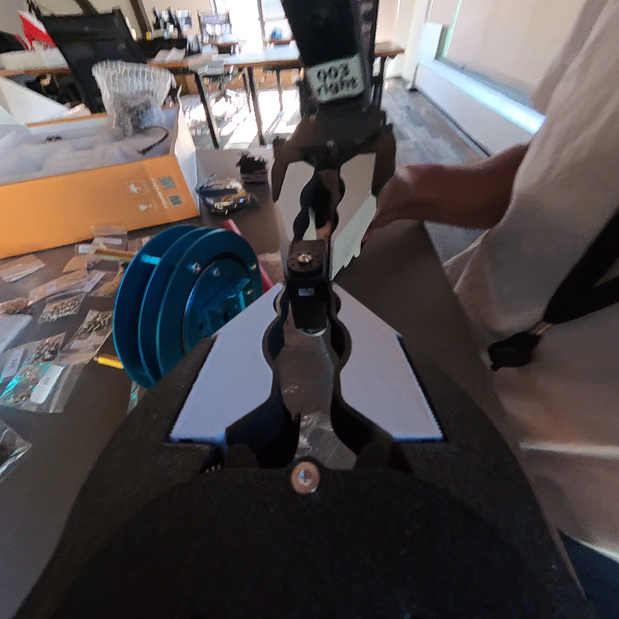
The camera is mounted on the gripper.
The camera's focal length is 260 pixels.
Question: Estimate depth: the point at (x=269, y=30). Answer in millimeters. Digits only.
Answer: 4458

Question: Camera distance of the point at (x=353, y=27) in millimeters? Digits only.
Answer: 161

Question: Which has the lower depth value, the point at (x=609, y=166) or the point at (x=509, y=167)?
Answer: point at (x=609, y=166)

Question: How far back from the lens is the point at (x=222, y=58) in millimeters? Digits only.
Answer: 1979

